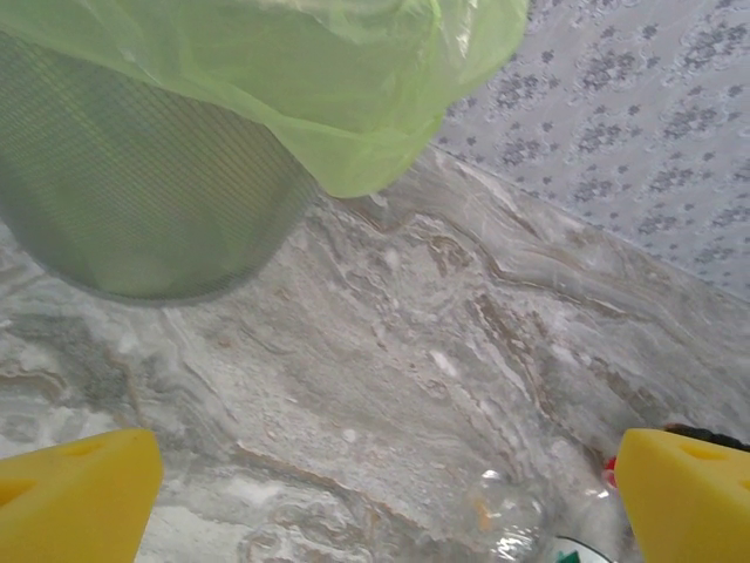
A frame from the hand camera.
Gripper aimed at the lime-green bag liner at (353, 81), within 3 centimeters? no
How far off is the lime-green bag liner at (353, 81) from whoever took this picture? 14.2 centimeters
